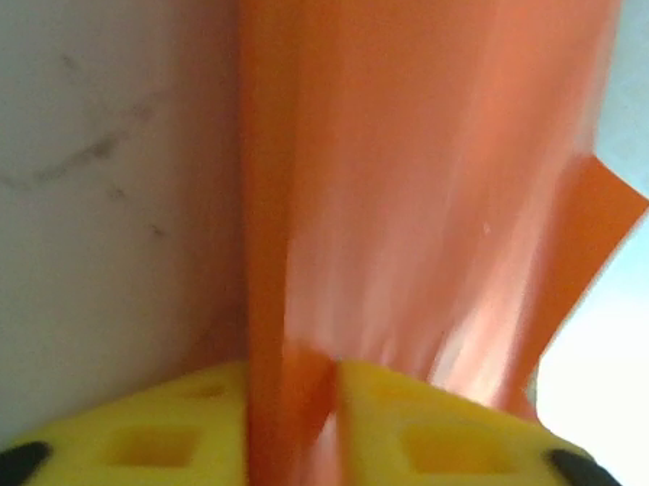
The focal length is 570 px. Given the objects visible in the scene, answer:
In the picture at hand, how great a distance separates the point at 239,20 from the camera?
3.08 inches

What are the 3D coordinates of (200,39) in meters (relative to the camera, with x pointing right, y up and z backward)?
(-0.017, 0.027, -0.074)

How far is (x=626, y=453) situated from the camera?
2.551ft

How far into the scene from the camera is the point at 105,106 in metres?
0.063

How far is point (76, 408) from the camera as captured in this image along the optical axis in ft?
0.232

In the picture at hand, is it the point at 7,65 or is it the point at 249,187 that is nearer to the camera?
the point at 7,65

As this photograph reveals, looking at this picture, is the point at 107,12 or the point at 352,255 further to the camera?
the point at 352,255

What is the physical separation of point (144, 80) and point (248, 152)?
0.020 m

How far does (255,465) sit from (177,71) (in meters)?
0.060

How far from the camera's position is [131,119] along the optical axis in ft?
0.220

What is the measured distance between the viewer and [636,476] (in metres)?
0.782

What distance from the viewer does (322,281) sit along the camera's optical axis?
9.7 cm

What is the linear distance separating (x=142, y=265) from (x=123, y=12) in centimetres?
3.2

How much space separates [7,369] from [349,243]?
6.0cm

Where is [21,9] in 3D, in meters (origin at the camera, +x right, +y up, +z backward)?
(-0.029, 0.022, -0.051)

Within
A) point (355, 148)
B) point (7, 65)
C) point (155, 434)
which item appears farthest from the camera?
point (355, 148)

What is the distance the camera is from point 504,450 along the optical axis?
0.068m

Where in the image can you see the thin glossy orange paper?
(441, 129)
